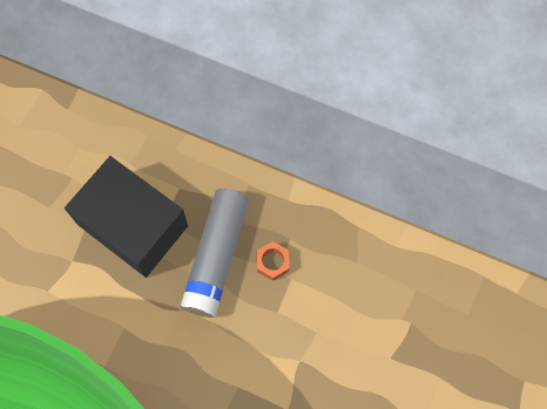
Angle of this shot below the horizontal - 72 deg
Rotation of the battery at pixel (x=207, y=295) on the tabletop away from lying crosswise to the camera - 75 deg
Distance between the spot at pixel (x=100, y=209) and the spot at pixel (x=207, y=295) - 5.3 centimetres
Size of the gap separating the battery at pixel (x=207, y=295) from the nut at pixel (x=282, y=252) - 0.9 centimetres
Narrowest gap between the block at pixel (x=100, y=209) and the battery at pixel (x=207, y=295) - 0.8 centimetres
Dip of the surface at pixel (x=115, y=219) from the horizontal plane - 0 deg
